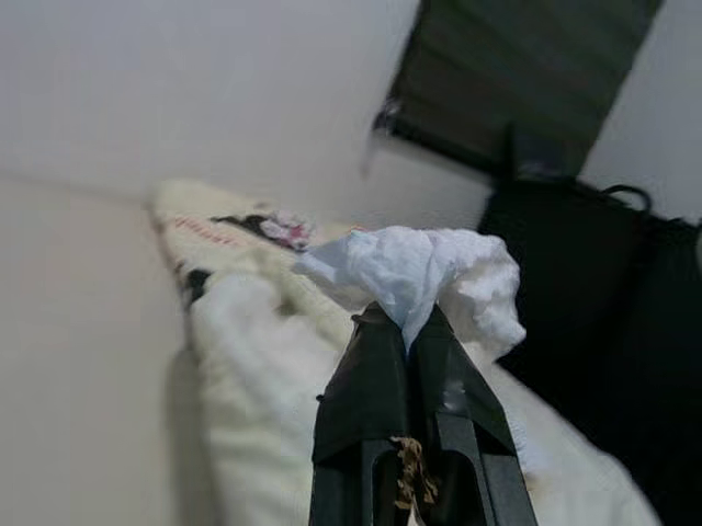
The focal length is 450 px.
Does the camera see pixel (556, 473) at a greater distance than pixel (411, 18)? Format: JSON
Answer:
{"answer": false}
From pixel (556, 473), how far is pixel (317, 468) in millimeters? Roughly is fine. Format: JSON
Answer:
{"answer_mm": 528}
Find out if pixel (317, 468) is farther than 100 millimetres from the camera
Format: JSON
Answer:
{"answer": false}
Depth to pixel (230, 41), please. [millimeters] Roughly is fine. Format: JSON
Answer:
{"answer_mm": 918}
